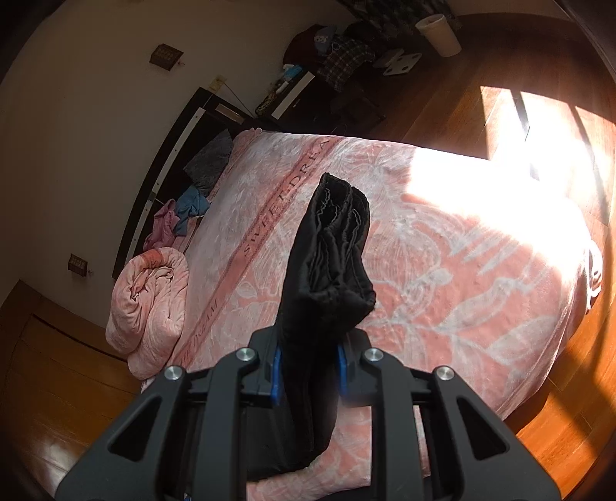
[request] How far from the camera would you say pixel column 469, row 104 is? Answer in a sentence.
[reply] I'd say 74.4 centimeters.
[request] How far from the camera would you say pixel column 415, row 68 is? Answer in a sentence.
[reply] Its depth is about 113.9 centimeters.
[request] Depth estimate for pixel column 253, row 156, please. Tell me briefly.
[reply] Approximately 107.3 centimeters.
